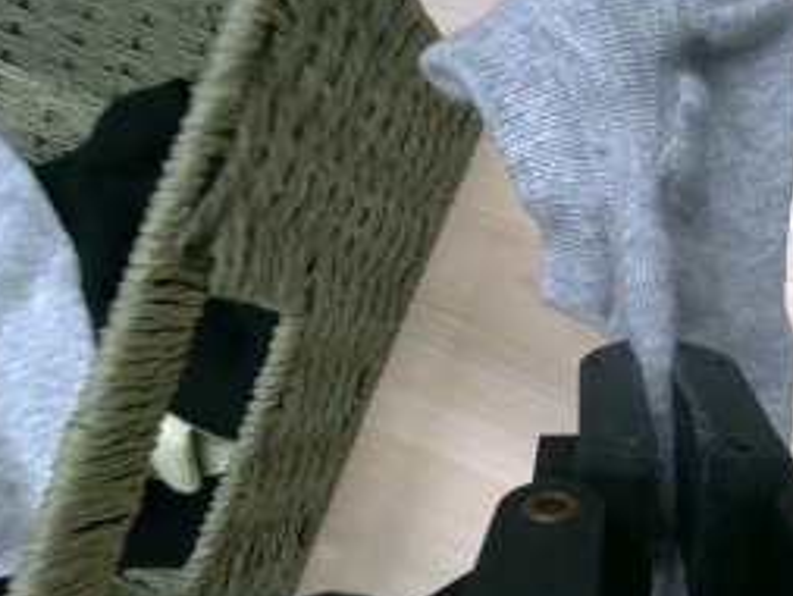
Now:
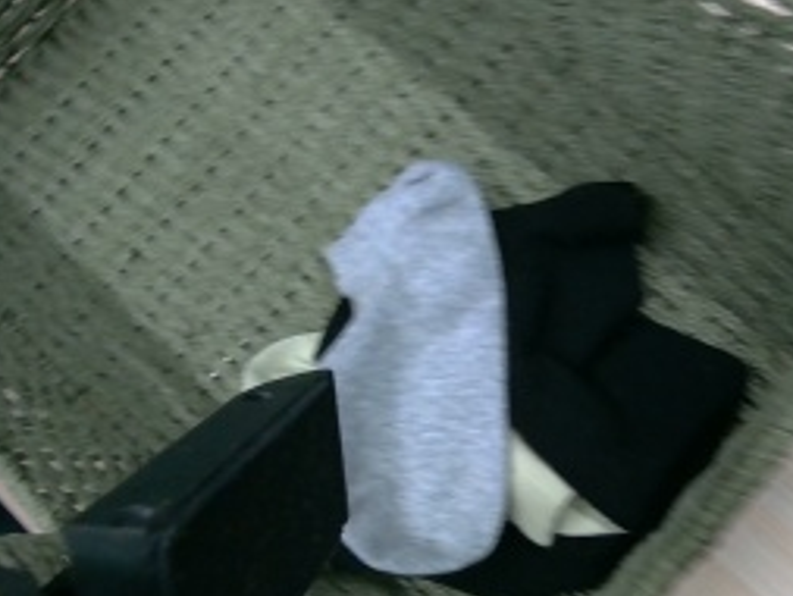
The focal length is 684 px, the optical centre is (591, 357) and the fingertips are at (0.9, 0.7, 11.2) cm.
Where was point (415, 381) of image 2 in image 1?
out of view
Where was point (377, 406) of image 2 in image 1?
out of view
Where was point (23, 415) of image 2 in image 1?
out of view
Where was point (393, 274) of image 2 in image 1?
out of view
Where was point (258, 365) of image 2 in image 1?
out of view
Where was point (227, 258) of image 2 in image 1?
out of view
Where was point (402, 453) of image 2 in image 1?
[13, 448]
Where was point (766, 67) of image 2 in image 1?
out of view
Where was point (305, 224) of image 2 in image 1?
out of view
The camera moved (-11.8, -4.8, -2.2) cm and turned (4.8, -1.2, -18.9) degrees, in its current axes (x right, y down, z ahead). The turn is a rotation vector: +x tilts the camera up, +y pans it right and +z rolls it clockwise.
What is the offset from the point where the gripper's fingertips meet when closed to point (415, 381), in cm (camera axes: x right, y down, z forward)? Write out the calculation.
In image 1: out of view, so can't triangulate
Estimated depth: about 24.5 cm
Right of the camera = (x - centre x) * depth / focal length = (415 - 591) * 24.5 / 684 = -6.3 cm
Down from the camera = (y - centre y) * depth / focal length = (381 - 357) * 24.5 / 684 = 0.9 cm
From the fingertips = (right, down, depth) - fingertips = (-6.3, 0.9, 24.5) - (0.9, 0.7, 11.2) = (-7.2, 0.2, 13.3) cm
Would the fingertips close on that exact spot? no
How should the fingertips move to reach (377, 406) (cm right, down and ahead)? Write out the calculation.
In image 1: out of view, so can't triangulate
Estimated depth: about 23.9 cm
Right of the camera = (x - centre x) * depth / focal length = (377 - 591) * 23.9 / 684 = -7.5 cm
Down from the camera = (y - centre y) * depth / focal length = (406 - 357) * 23.9 / 684 = 1.7 cm
From the fingertips = (right, down, depth) - fingertips = (-7.5, 1.7, 23.9) - (0.9, 0.7, 11.2) = (-8.4, 1.0, 12.7) cm
Would the fingertips close on that exact spot? no
